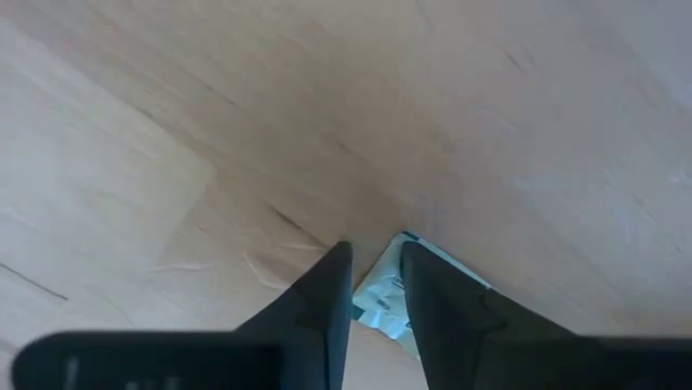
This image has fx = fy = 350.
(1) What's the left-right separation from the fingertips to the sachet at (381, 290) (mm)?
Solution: 1 right
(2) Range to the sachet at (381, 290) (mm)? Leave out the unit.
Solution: 106
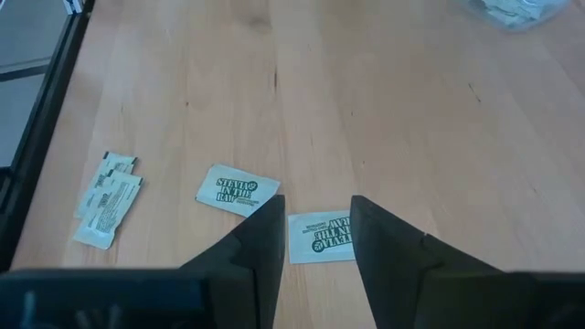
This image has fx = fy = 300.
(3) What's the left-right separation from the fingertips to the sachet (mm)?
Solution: 12 right
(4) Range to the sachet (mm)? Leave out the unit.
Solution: 211
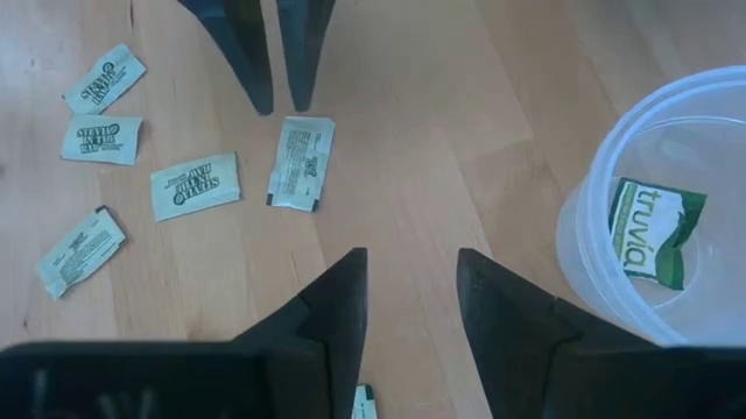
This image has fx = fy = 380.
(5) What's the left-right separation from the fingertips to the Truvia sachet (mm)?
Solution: 136 right
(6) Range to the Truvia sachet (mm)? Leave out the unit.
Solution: 195
